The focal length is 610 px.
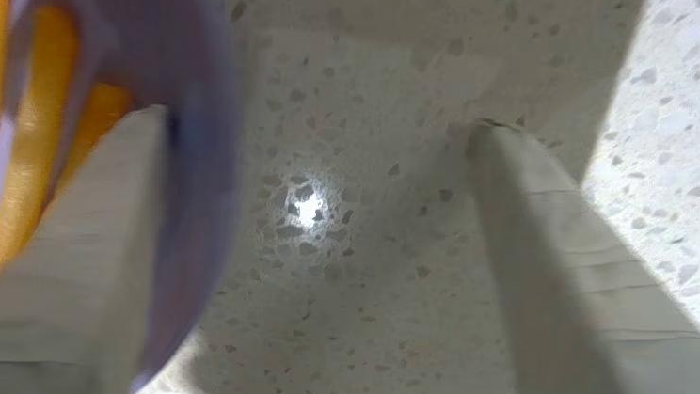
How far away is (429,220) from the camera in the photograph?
147 millimetres

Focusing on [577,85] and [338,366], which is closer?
[577,85]

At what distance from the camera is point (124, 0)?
10.9cm

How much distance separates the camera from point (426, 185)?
5.58 inches

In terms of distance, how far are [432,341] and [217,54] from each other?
0.097 m

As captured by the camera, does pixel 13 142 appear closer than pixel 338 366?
Yes

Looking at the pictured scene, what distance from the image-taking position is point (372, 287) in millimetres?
158

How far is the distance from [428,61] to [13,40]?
0.084 meters

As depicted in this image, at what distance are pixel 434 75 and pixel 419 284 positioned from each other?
0.056m

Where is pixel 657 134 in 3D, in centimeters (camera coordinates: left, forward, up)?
(-6.3, 13.6, 1.3)

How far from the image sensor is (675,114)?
0.437 ft

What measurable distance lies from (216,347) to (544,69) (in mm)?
111

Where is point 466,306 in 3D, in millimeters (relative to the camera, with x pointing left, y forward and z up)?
(-29, 162, -28)

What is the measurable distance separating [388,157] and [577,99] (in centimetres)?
4.0

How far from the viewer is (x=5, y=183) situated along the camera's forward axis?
121mm

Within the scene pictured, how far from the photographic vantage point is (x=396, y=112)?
13.2cm

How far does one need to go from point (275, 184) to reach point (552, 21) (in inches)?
2.65

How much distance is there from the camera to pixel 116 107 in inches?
4.56

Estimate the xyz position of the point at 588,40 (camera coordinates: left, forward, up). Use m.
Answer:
(-0.046, 0.125, 0.031)

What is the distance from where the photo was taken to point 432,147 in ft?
0.448

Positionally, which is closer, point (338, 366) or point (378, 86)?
point (378, 86)
